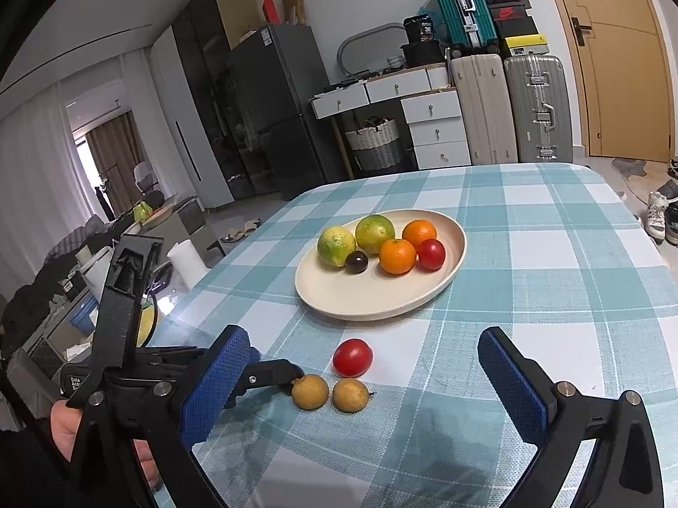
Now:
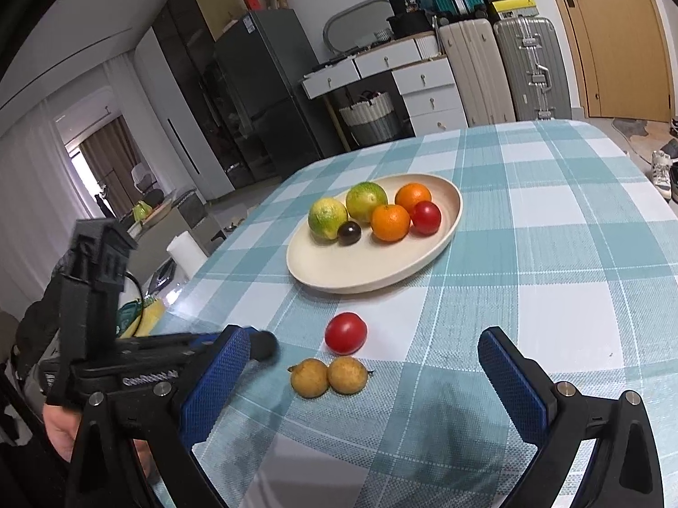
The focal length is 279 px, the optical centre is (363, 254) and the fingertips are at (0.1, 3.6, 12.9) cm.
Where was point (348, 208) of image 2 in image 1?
[357, 238]
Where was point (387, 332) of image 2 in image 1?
[391, 360]
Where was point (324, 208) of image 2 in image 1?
[335, 237]
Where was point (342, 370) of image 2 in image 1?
[345, 388]
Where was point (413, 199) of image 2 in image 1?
[420, 235]
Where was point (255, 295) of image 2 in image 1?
[259, 313]
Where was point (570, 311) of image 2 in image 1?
[558, 347]
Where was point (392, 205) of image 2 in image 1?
[399, 239]
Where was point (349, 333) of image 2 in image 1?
[357, 358]
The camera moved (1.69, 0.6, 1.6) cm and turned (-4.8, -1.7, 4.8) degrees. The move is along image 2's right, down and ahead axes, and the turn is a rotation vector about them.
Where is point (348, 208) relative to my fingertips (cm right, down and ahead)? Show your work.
In image 1: (357, 238)
Lens distortion: small
With the camera's turn undone = (357, 238) rotated by (4.8, 1.7, -4.8) degrees = (363, 215)
Shift in x = 363 - 348 = 15 px
Pixels from centre = 363 - 363 = 0 px
Depth = (focal length × move right - pixels from centre × move ahead) / shift = (279 × 1.69 - 0 × 1.6) / 15 = (471.51 - 0) / 15 = 471.51 / 15 = 31.4 cm
Right of the camera = (x - centre x) × depth / focal length = (348 - 363) × 31.4 / 279 = -1.7 cm
Down from the camera = (y - centre y) × depth / focal length = (208 - 254) × 31.4 / 279 = -5.2 cm
Offset = (right, down, depth) - fingertips = (-1.7, -5.2, 31.4) - (0.1, 3.6, 12.9) = (-1.8, -8.8, 18.5) cm
Is that point where the fingertips would close? no
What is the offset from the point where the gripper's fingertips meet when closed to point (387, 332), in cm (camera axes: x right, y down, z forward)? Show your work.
In image 1: (391, 360)
Lens distortion: small
With the camera's turn undone = (391, 360) rotated by (4.8, 1.7, -4.8) degrees = (406, 331)
Shift in x = 406 - 387 = 19 px
Pixels from centre = 406 - 363 = 43 px
Depth = (focal length × move right - pixels from centre × move ahead) / shift = (279 × 1.69 - 43 × 1.6) / 19 = (471.51 - 68.8) / 19 = 402.71 / 19 = 21.2 cm
Right of the camera ≈ 1.9 cm
Down from the camera ≈ 6.2 cm
Offset = (right, down, depth) - fingertips = (1.9, 6.2, 21.2) - (0.1, 3.6, 12.9) = (1.8, 2.6, 8.3) cm
Is that point where the fingertips would close? no
